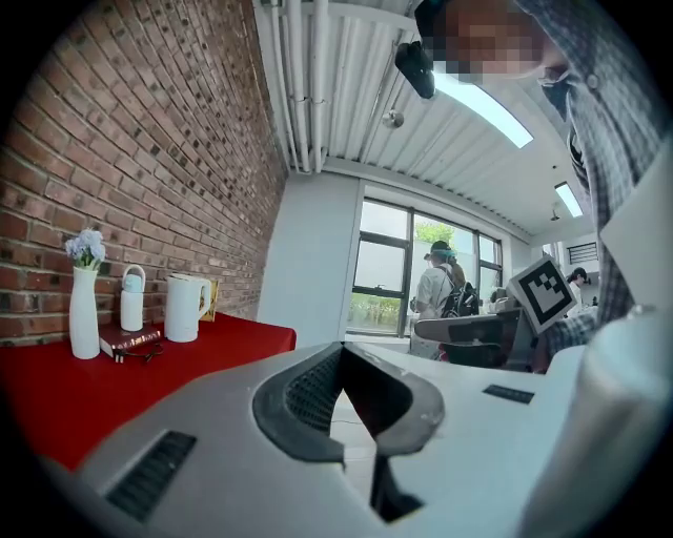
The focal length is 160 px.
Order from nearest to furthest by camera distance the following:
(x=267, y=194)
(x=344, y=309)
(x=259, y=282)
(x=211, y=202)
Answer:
(x=211, y=202), (x=267, y=194), (x=259, y=282), (x=344, y=309)

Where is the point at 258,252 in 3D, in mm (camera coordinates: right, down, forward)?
(-879, -149, 1615)

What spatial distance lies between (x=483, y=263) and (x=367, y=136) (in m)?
3.246

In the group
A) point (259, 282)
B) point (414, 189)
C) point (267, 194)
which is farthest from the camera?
point (414, 189)

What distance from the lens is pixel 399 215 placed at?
8.317 feet

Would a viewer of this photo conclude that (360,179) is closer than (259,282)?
No

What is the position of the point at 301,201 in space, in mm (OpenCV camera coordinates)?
(-514, -892, 2045)

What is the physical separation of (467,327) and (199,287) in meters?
0.815

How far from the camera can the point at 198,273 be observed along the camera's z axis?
75.6 centimetres

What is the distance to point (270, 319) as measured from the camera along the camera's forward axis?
1827 millimetres

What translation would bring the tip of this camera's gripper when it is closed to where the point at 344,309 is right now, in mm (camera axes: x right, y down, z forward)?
(60, 490, 1844)

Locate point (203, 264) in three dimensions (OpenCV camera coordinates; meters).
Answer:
(-0.824, -0.013, 0.794)

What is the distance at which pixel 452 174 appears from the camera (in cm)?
188.9

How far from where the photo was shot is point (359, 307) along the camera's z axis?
7.492 ft

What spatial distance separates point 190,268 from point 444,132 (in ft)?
8.557

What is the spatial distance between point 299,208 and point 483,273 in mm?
3696

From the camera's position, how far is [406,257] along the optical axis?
2431 millimetres

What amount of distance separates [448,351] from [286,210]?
7.202ft

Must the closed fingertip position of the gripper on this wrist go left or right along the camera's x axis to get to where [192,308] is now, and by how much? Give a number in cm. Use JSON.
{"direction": "left", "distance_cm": 58.9}

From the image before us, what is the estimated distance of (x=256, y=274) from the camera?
164.1cm

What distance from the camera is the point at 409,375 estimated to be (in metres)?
0.062

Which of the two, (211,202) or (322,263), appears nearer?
(211,202)

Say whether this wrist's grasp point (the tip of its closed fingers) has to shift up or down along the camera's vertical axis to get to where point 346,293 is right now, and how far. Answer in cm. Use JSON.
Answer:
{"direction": "down", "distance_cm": 29.3}

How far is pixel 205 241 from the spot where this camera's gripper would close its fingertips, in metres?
1.068

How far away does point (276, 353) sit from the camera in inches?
23.65

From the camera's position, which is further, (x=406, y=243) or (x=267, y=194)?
(x=406, y=243)

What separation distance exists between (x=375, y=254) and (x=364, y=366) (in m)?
2.381
